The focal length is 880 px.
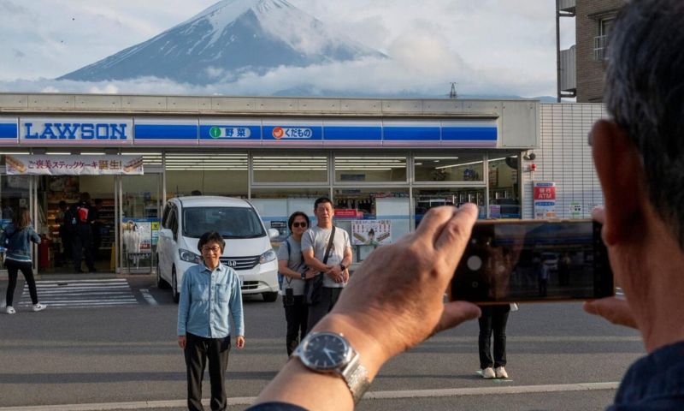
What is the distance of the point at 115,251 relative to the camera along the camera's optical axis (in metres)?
21.2

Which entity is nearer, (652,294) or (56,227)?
(652,294)

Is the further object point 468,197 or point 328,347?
point 468,197

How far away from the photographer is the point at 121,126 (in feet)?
68.0

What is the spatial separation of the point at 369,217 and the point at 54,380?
14.0 m

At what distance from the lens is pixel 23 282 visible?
65.8 feet

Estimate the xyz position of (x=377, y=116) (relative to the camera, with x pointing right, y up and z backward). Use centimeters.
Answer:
(89, 223, -2206)

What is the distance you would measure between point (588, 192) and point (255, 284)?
1146 cm

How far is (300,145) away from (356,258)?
312 centimetres

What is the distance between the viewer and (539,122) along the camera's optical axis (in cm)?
2311

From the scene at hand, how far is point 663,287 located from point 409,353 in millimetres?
9270

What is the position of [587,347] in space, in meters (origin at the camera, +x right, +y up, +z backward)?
(2.97, -1.71, -10.68)

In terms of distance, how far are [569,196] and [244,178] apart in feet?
28.2

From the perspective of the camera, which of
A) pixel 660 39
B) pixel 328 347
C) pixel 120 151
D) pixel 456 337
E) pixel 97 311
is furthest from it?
pixel 120 151

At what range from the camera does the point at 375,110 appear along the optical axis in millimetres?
22172

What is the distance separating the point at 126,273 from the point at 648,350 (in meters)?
20.7

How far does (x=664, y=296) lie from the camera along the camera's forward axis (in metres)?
1.08

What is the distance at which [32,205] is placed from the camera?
68.0 feet

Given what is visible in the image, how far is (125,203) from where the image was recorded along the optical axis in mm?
21094

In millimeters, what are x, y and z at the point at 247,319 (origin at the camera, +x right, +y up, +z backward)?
(-1423, -1720, -13312)

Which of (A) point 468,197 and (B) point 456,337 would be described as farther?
(A) point 468,197

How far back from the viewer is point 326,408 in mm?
1215

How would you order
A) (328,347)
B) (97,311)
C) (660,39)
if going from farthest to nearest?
(97,311) → (328,347) → (660,39)
